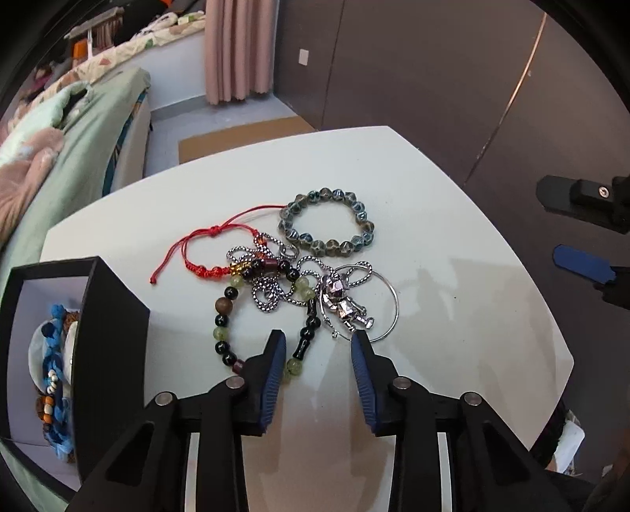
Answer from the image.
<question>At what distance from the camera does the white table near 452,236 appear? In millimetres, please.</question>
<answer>Roughly 181 mm.</answer>
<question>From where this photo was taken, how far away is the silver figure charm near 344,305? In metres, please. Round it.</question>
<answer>The depth is 0.14 m.</answer>
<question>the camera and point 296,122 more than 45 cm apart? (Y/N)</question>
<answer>Y.</answer>
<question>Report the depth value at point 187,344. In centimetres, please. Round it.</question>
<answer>About 12 cm.</answer>
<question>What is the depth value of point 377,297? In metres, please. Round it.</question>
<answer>Roughly 0.15 m.</answer>
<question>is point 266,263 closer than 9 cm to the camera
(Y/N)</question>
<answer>N.</answer>
